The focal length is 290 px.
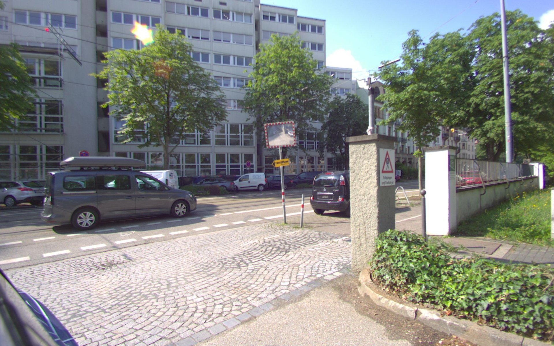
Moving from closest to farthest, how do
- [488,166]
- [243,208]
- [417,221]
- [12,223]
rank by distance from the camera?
[488,166] < [12,223] < [417,221] < [243,208]

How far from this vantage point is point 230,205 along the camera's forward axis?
13.3 metres

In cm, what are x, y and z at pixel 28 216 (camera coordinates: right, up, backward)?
(-617, -108, -728)

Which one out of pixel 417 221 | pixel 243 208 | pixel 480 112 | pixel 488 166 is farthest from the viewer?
pixel 480 112

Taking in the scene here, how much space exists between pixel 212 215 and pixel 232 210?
52.4 inches

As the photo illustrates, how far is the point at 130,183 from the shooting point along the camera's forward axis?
401 inches

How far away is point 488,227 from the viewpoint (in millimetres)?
5574

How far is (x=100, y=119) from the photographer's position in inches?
1218

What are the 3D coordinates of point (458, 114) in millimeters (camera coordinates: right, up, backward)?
(10153, 3069, -15742)

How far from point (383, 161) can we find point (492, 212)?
182 ft

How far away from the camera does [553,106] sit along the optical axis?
21508mm

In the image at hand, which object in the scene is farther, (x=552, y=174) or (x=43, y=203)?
(x=552, y=174)

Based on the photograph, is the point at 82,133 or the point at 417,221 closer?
the point at 417,221

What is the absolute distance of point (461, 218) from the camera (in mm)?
5827

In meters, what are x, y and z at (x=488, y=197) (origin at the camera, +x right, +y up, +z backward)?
(4.17, -0.48, -5.56)

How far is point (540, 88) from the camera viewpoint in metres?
22.9

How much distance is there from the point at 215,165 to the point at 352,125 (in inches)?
700

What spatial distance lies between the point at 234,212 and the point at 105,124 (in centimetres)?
2698

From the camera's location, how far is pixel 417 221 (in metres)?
8.31

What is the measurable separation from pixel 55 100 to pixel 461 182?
88.4ft

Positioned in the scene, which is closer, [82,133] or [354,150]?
[82,133]

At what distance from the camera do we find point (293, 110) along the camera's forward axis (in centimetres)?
3183

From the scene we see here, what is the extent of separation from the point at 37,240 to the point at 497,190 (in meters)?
10.6
